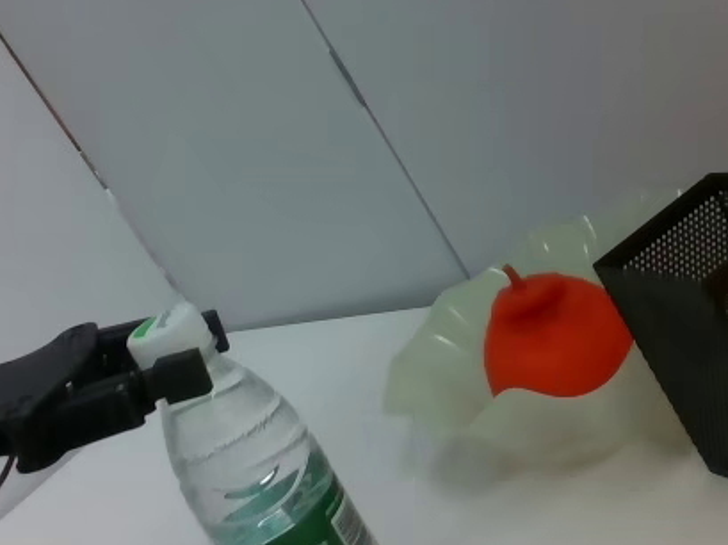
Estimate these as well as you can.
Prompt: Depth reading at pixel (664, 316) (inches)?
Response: 16.5

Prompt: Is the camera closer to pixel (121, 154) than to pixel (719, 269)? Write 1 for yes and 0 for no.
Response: 0

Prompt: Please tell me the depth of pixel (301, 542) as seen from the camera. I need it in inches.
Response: 17.9

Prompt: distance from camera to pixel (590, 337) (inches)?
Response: 21.8

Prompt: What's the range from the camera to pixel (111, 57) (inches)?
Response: 36.9

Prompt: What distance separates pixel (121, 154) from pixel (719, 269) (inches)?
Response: 29.2

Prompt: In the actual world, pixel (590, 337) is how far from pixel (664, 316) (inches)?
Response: 5.3

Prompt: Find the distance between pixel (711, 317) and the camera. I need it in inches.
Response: 15.4

